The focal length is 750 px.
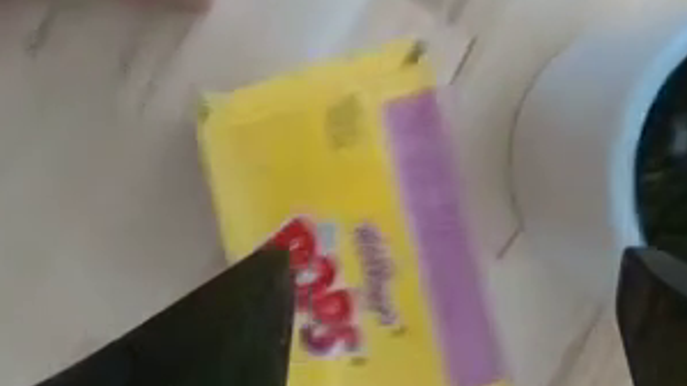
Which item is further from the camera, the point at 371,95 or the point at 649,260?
the point at 371,95

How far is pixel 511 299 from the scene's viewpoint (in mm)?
260

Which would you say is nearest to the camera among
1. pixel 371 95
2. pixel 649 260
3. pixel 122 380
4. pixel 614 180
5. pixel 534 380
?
pixel 122 380

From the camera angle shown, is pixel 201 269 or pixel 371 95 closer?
pixel 371 95

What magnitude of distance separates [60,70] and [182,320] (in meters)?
0.172

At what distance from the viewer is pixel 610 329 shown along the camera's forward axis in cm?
26.6

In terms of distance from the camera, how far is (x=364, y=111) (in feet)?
0.502

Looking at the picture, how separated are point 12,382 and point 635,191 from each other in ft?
0.633

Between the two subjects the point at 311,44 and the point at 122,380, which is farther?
the point at 311,44

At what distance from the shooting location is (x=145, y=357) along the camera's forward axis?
7.2cm

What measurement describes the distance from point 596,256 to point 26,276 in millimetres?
170

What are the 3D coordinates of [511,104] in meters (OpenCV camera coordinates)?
(0.058, -0.031, 0.253)

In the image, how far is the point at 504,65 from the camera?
250 millimetres

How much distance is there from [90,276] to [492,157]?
13.6 centimetres

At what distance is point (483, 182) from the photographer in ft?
0.831

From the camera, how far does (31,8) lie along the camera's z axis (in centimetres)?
22.6

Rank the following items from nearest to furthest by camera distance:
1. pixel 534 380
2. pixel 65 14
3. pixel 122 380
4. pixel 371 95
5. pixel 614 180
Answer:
1. pixel 122 380
2. pixel 371 95
3. pixel 614 180
4. pixel 65 14
5. pixel 534 380

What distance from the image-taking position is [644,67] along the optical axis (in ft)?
0.609

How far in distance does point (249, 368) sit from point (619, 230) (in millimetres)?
128

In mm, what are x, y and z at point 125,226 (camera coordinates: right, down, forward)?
(-68, 10, 238)

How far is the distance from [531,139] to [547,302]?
0.206ft

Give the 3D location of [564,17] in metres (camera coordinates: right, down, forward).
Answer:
(0.077, -0.061, 0.252)

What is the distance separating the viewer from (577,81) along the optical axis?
21.9 centimetres
